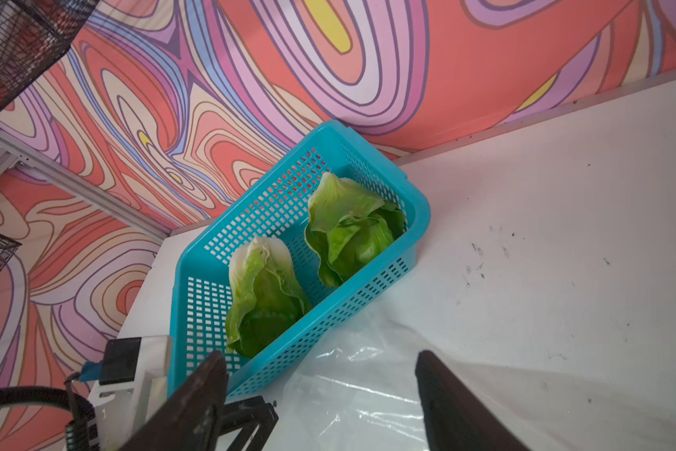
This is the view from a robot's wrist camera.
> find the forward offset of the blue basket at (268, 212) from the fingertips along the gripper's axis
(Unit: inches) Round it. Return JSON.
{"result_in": 14}
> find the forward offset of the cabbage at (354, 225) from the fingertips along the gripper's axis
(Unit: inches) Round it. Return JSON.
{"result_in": 7}
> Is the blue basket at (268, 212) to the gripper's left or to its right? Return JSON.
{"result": "left"}
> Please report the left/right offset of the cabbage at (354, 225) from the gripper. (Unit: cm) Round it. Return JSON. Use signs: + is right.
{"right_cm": 3}
